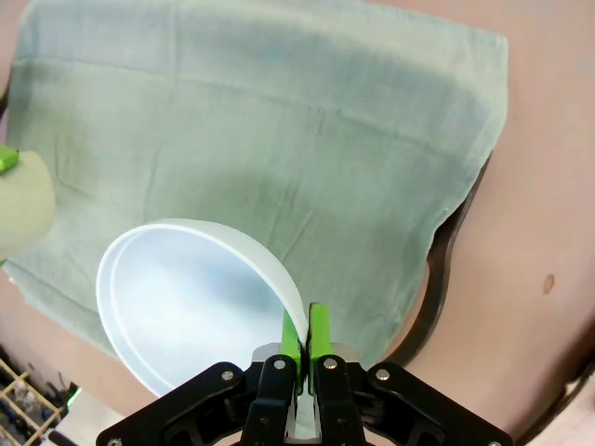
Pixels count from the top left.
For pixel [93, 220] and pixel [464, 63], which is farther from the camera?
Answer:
I'd go with pixel [93, 220].
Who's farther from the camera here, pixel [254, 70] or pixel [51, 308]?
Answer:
It's pixel [51, 308].
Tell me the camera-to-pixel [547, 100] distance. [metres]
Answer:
Approximately 0.162 m.
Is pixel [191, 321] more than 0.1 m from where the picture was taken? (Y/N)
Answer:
Y
